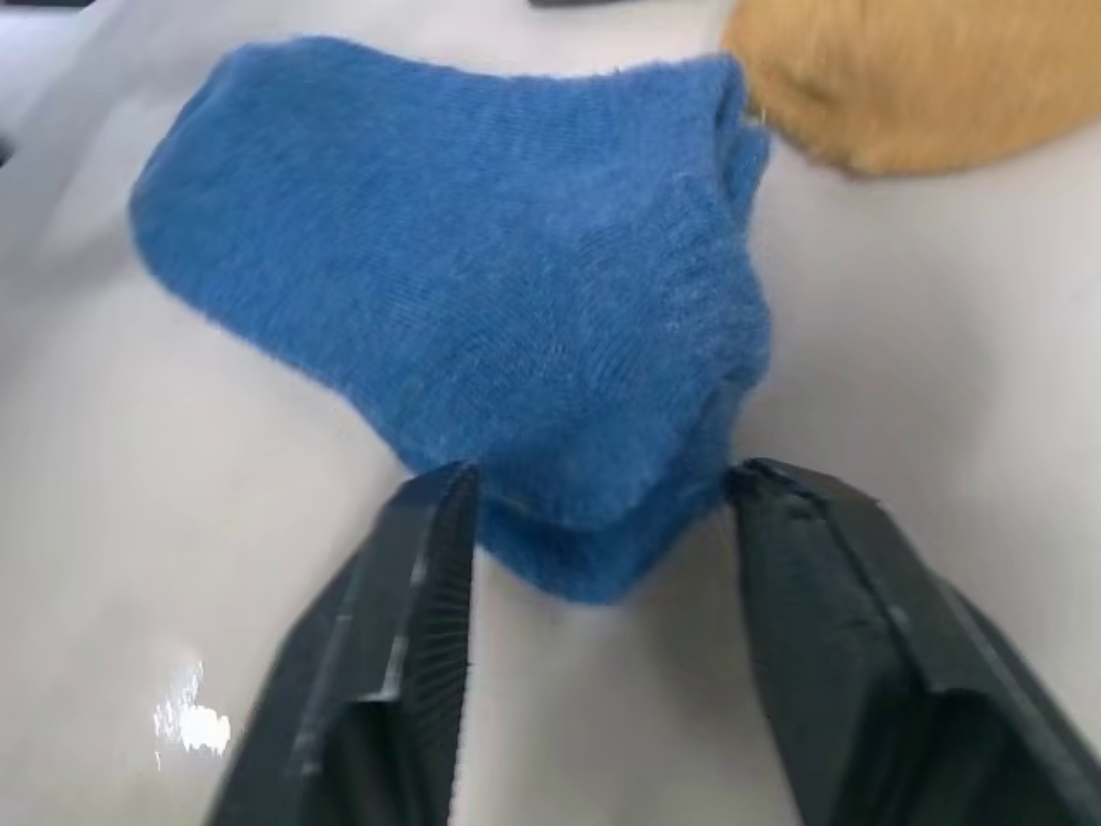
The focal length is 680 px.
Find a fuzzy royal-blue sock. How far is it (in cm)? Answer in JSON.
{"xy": [498, 291], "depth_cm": 11.6}
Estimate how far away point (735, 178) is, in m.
0.124
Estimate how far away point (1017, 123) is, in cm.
11.6
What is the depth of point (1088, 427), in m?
0.099
